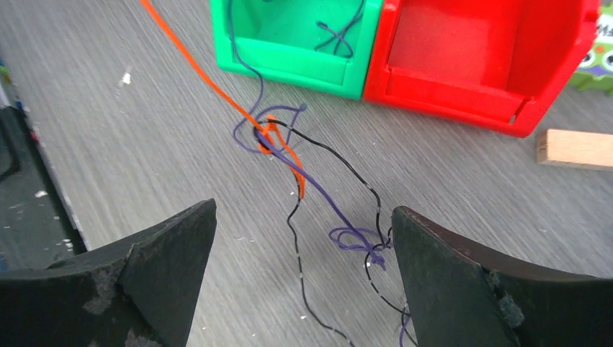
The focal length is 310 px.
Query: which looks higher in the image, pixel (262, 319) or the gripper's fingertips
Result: In the image, the gripper's fingertips appear higher than pixel (262, 319).
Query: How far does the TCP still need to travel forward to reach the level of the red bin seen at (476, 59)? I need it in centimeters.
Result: The red bin seen at (476, 59): 15.9 centimeters.
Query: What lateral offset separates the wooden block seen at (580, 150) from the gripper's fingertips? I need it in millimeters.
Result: For the wooden block seen at (580, 150): 200 millimeters right.
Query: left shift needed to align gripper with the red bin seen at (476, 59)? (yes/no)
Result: No
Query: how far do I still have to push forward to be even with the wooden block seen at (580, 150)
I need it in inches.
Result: 3.0 inches or so.
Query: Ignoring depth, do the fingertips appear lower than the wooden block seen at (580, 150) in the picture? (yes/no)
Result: Yes.
